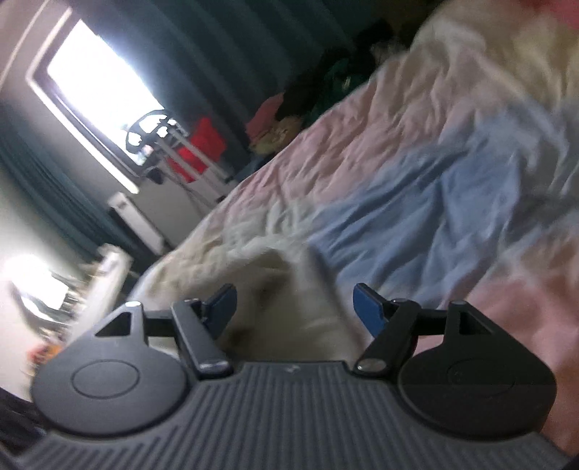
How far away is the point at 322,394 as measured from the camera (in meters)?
0.047

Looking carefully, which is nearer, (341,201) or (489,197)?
(489,197)

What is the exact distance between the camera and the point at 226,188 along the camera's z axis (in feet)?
4.167

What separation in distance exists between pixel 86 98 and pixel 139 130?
3.253 feet

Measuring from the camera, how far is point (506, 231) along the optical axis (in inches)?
6.78

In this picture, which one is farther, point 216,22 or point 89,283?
point 89,283

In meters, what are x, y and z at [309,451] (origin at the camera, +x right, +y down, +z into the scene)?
(0.003, 0.038, 0.033)

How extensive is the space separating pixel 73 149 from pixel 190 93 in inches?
41.19

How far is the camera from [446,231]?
0.233m

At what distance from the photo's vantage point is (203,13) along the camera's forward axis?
1.128 m

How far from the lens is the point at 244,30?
1235mm

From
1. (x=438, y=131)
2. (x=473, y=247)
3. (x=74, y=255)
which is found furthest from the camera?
(x=74, y=255)

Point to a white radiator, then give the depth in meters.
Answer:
(134, 221), 1.116 meters

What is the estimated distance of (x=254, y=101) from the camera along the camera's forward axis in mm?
1464

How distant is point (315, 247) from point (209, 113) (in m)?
1.391

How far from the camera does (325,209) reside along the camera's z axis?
39.1 cm

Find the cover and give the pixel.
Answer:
[275, 275]

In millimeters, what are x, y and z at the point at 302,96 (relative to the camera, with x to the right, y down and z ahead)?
(36, -612, 1174)

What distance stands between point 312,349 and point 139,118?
1.256 metres

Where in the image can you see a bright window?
[97, 87]
